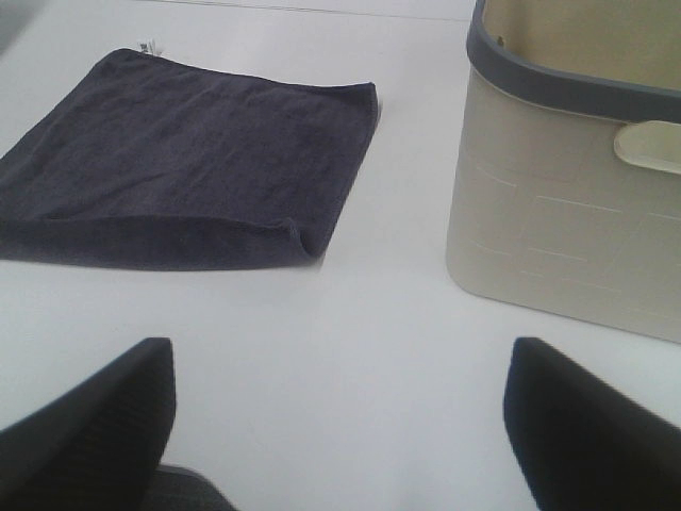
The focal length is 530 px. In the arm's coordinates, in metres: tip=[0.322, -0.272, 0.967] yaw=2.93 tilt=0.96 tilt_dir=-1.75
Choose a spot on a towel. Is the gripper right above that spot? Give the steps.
Towel: pixel (193, 160)
Spot straight below the gripper: below the picture
Gap right in the picture: about -0.148 m
Gap up in the picture: about 0.311 m
Picture right, in the arm's axes = (cos(yaw), sin(yaw)) = (cos(2.93), sin(2.93)) = (-0.978, 0.210)
Picture up, in the arm's axes = (-sin(yaw), cos(yaw)) = (-0.210, -0.978)
Move = gap right * picture right + gap up * picture up = -0.148 * (-0.978, 0.210) + 0.311 * (-0.210, -0.978) = (0.079, -0.335) m
Target = tip + move = (0.322, -0.272) + (0.079, -0.335) = (0.401, -0.607) m
Length of the move = sqrt(0.079^2 + (-0.335)^2) = 0.344 m
Lined up (within 0.02 m)? 0.344 >= 0.02, so no
